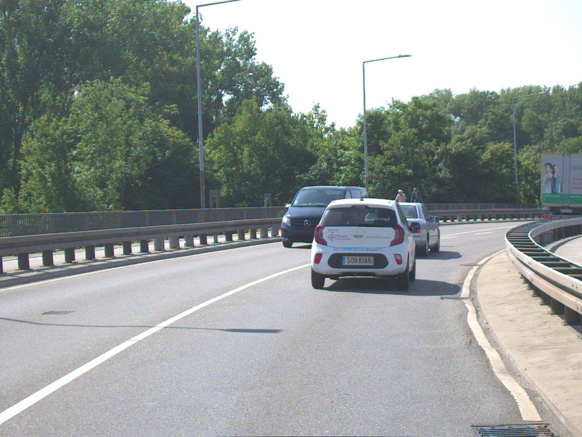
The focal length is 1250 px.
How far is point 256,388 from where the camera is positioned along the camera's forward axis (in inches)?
389

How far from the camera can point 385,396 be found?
9570 mm

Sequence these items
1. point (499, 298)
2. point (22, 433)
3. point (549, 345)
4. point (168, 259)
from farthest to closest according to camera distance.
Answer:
1. point (168, 259)
2. point (499, 298)
3. point (549, 345)
4. point (22, 433)

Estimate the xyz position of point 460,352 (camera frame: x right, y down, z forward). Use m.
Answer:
(1.67, 1.31, 12.29)

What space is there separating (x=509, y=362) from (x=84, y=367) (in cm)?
381

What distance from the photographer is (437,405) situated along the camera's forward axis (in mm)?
9148

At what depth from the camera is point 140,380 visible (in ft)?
33.1

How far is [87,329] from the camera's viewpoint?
45.9 ft

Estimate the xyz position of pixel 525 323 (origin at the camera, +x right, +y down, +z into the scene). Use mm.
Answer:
(2659, 1186, 14103)

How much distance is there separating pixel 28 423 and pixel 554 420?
353 cm

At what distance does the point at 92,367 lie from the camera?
1090 cm

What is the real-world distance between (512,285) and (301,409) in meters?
11.4

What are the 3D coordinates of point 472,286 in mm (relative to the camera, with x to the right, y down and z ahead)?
(3025, 1114, 20710)

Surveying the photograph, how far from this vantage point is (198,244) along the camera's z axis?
3508cm

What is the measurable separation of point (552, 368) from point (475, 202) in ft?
226

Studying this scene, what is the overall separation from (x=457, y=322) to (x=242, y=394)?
6.07m

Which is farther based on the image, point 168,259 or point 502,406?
point 168,259

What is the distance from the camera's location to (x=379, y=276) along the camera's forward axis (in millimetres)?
19825

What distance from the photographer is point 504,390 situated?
9.71 metres

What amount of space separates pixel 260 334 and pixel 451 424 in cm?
540

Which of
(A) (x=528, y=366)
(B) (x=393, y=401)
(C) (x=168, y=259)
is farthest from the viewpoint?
(C) (x=168, y=259)

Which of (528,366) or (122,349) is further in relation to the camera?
(122,349)

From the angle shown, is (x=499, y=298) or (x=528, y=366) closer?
(x=528, y=366)
